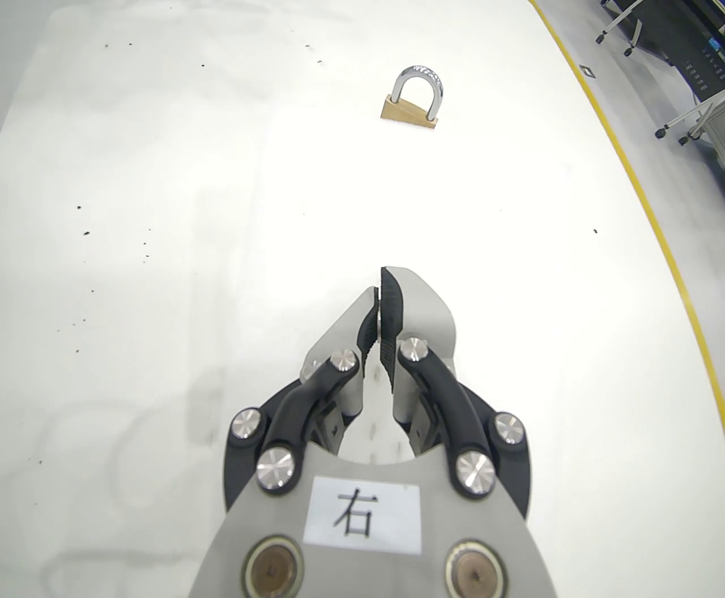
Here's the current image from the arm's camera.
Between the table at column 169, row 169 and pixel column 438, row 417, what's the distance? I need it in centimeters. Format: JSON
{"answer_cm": 23.2}
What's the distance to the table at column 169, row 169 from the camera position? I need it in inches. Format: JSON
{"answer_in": 7.4}
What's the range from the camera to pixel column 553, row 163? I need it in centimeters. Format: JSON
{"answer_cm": 26.9}
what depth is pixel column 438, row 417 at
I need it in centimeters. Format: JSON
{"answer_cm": 7.1}
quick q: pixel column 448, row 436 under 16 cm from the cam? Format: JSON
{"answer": true}
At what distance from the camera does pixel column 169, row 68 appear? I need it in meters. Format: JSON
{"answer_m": 0.215}
